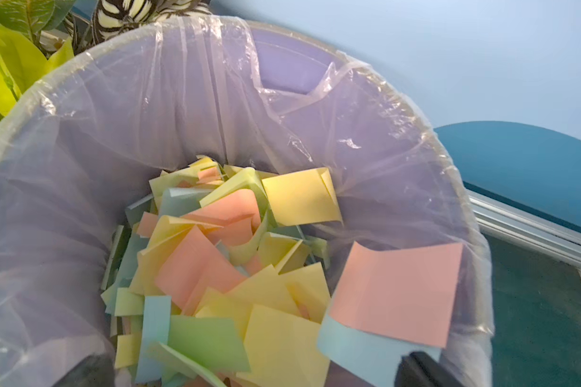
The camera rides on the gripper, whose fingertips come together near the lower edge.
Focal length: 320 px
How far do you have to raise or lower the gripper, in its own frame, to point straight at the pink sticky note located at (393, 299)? 3.9 centimetres down
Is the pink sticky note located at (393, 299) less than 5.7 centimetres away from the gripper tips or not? no
